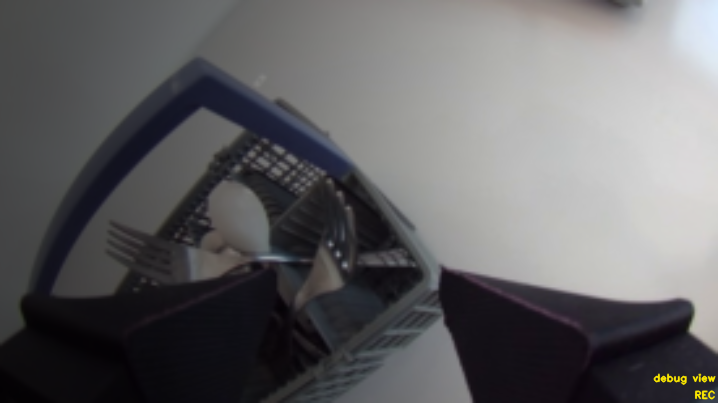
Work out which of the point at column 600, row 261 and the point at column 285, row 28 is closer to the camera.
point at column 600, row 261
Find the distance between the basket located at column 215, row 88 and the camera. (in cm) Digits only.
9.3
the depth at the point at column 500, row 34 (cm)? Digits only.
28.5
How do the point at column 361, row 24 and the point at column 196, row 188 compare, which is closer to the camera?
point at column 196, row 188
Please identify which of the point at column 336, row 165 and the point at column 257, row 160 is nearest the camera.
point at column 336, row 165
